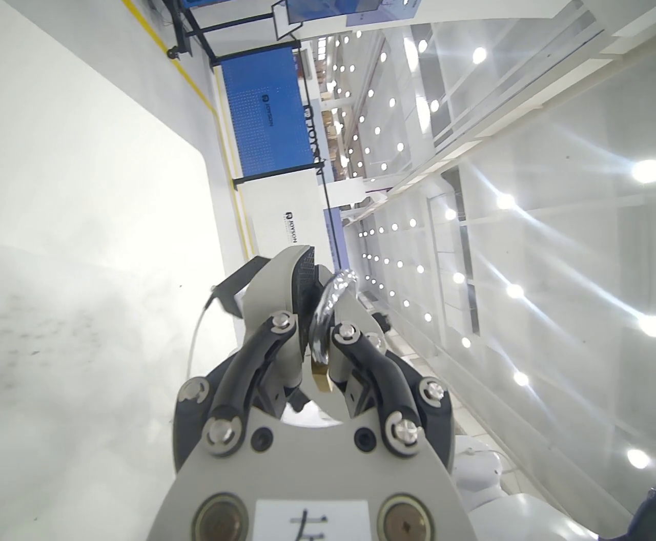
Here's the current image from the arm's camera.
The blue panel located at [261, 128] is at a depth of 288 centimeters.
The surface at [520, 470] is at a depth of 387 centimeters.
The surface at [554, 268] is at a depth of 309 centimeters.
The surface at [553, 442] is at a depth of 334 centimeters.
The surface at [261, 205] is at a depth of 300 centimeters.
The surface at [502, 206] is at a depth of 362 centimeters.
